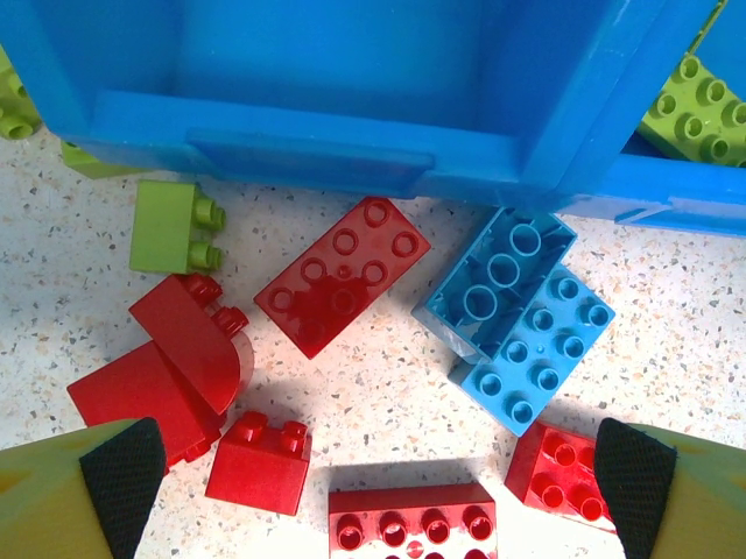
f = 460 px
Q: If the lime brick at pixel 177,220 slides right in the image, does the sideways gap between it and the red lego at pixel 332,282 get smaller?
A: yes
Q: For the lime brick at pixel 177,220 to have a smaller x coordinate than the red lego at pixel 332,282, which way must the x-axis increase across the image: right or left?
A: right
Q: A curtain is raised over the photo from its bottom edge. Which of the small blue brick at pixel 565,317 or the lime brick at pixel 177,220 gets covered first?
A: the small blue brick
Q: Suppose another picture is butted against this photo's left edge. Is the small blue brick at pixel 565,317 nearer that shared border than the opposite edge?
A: no
